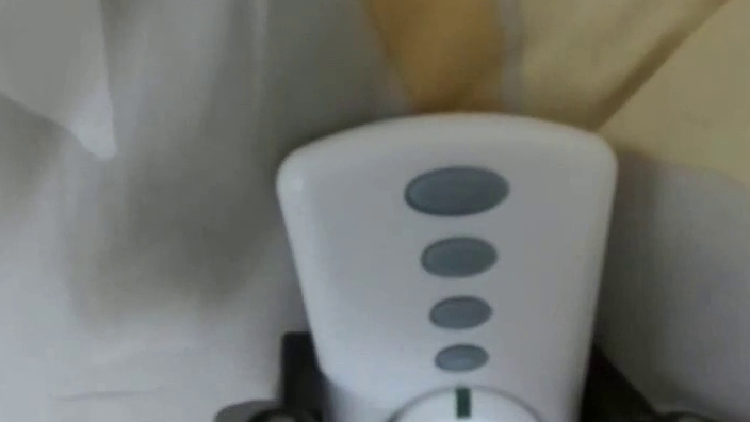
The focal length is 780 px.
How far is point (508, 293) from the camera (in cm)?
13.2
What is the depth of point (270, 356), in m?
0.163
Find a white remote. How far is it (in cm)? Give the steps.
Pixel: (455, 335)
Edge pixels: (304, 308), (589, 350)
Size in the image = √((589 - 304)² + (350 - 308)²) = 288 px
Physical size ≈ 5.1 cm
Distance = focal length × physical size / size in the image = 780 × 5.1 / 288 = 13.8 cm
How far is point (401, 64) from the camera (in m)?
0.141
